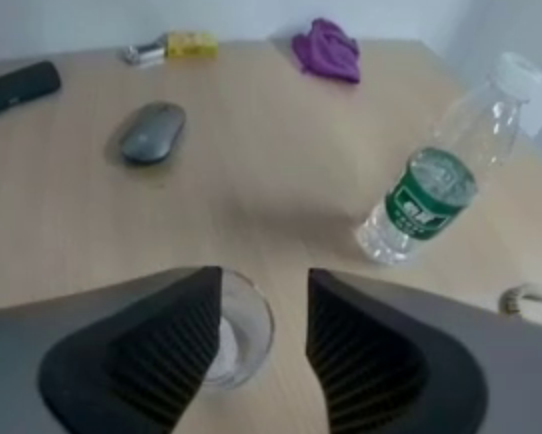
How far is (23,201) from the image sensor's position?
0.281 m

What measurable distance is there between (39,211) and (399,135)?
1.616ft

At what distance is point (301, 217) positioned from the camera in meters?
0.337

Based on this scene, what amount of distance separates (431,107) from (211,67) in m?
0.414

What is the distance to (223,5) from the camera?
0.449m

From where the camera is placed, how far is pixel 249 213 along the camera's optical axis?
32.9cm

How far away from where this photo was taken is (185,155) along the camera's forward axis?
353 mm

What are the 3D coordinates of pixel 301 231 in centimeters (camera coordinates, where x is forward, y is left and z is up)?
(32.9, -3.2, -1.5)

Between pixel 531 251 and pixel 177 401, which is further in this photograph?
pixel 531 251

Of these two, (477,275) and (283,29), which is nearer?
(477,275)

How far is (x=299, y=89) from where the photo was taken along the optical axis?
462 mm

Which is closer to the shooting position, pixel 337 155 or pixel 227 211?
pixel 227 211

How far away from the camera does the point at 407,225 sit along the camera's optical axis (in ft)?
0.840

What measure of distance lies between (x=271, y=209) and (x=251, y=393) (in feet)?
0.587

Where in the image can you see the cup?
[237,337]

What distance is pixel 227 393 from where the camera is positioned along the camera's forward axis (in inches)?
9.51

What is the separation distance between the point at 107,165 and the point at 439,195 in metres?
0.343

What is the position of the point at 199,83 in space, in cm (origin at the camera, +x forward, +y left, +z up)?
(43.0, 11.5, 20.5)
